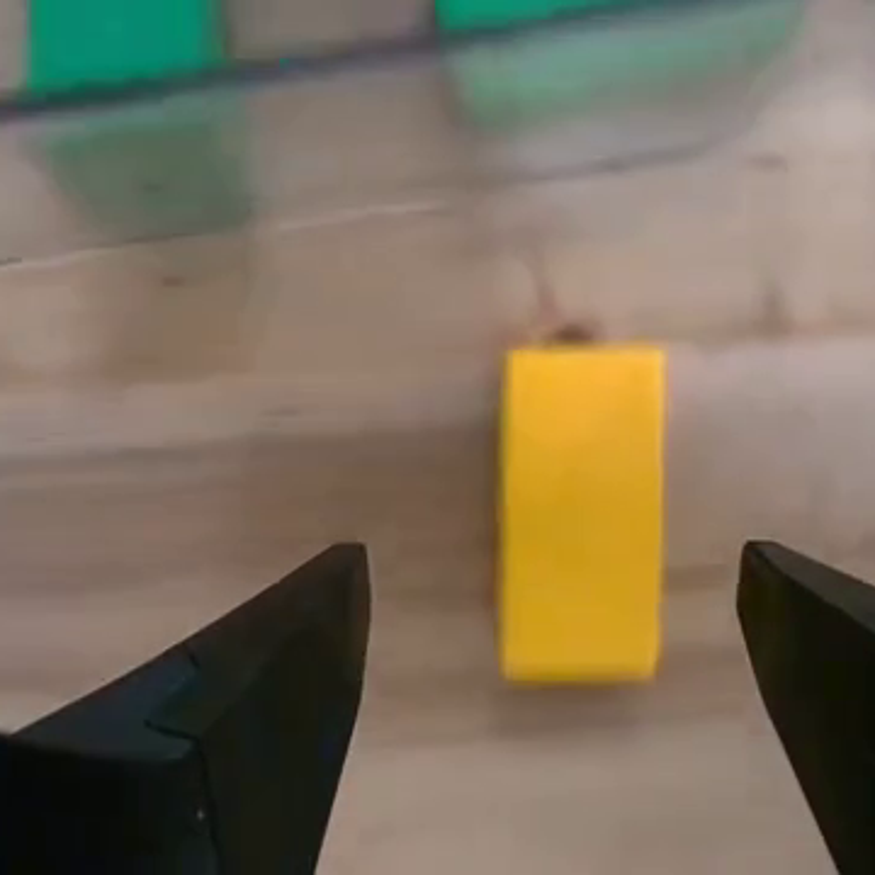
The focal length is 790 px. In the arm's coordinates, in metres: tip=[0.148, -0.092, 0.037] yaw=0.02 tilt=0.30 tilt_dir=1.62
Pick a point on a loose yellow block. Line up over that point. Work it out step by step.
Loose yellow block: pixel (584, 509)
Going straight down, the gripper lands at: (550, 532)
Offset right in the picture: about 0.006 m
Offset up in the picture: about 0.004 m
Picture right, in the arm's axes = (cos(yaw), sin(yaw)) = (cos(0.02), sin(0.02)) = (1.000, 0.020)
Picture up, in the arm's axes = (-sin(yaw), cos(yaw)) = (-0.020, 1.000)
Move = offset right * picture right + offset up * picture up = 0.006 * (1.000, 0.020) + 0.004 * (-0.020, 1.000) = (0.006, 0.004) m
Goal = tip + move = (0.148, -0.092) + (0.006, 0.004) = (0.154, -0.088) m
Length of the move = sqrt(0.006^2 + 0.004^2) = 0.007 m
Lined up to begin with (within 0.02 m)? 0.007 < 0.02, so yes
